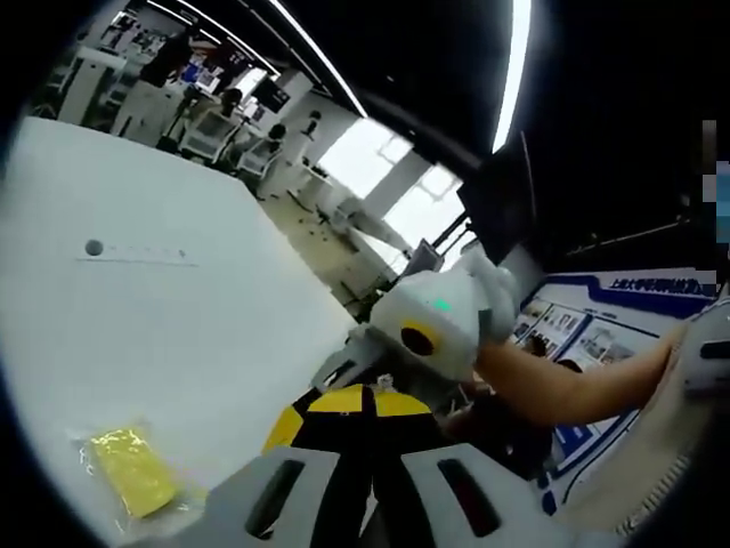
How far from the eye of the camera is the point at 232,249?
0.560 meters

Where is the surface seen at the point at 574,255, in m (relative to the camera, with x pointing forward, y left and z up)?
(2.827, -3.286, 0.299)

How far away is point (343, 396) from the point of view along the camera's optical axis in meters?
0.097

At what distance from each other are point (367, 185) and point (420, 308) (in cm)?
523.8

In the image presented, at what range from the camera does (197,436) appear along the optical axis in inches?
7.42

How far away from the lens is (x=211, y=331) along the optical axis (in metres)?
0.339

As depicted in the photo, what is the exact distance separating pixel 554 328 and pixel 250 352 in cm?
313.4

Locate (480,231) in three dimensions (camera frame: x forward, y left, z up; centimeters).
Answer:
(82.8, -41.7, 15.9)

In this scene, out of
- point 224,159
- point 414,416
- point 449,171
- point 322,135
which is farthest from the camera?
point 322,135

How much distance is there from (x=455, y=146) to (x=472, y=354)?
174.43 inches

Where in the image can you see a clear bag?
[131, 470]

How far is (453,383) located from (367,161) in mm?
5479

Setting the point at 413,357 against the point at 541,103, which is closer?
the point at 413,357

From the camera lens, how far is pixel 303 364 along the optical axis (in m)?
0.457

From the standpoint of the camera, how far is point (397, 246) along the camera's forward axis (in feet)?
15.670

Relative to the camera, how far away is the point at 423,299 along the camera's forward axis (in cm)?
12.4

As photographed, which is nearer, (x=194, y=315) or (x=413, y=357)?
(x=413, y=357)

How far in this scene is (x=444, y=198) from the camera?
183.99 inches
